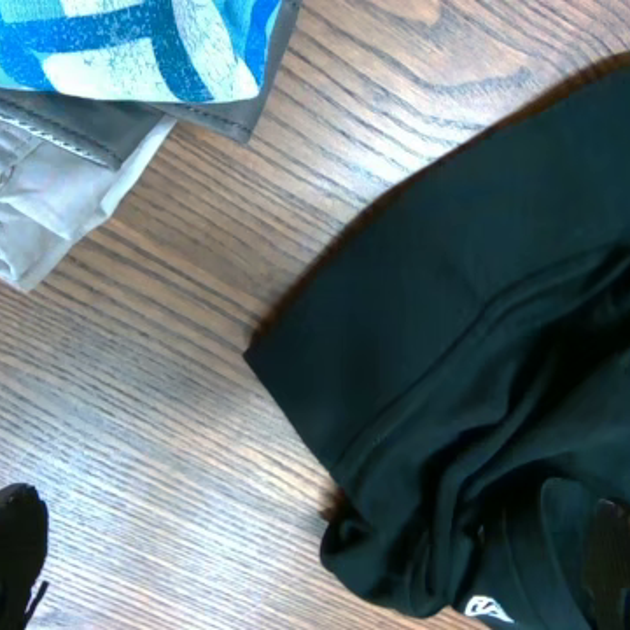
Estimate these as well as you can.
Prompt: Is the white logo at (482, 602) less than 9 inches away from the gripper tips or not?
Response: yes

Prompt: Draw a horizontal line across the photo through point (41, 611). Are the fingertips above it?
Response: yes

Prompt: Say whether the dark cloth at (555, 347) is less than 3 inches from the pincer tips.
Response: no

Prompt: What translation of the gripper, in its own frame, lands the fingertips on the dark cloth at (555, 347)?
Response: 3.5 inches right, 1.3 inches down and 4.6 inches forward

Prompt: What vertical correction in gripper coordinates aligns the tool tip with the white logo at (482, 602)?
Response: 4.6 inches down

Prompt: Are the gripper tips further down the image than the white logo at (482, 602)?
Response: no

